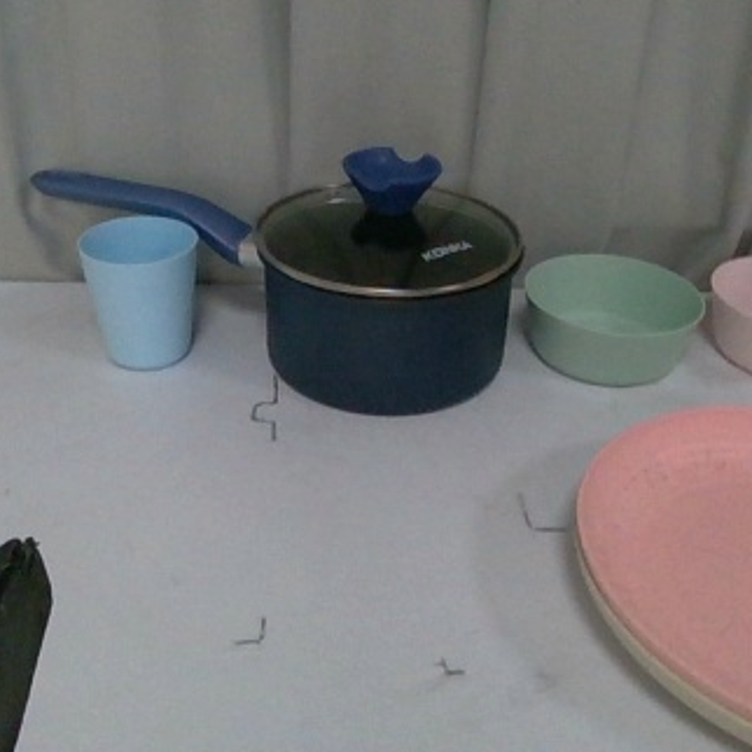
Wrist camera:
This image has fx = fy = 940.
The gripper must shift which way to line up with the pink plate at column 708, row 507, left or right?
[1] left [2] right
[2] right
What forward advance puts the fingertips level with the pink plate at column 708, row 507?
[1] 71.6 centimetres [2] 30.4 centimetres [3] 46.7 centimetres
[2] 30.4 centimetres
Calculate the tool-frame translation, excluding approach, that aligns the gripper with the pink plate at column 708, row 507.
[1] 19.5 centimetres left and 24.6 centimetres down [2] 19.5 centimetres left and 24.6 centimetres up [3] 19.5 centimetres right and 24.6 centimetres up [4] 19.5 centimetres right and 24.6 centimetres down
[4] 19.5 centimetres right and 24.6 centimetres down
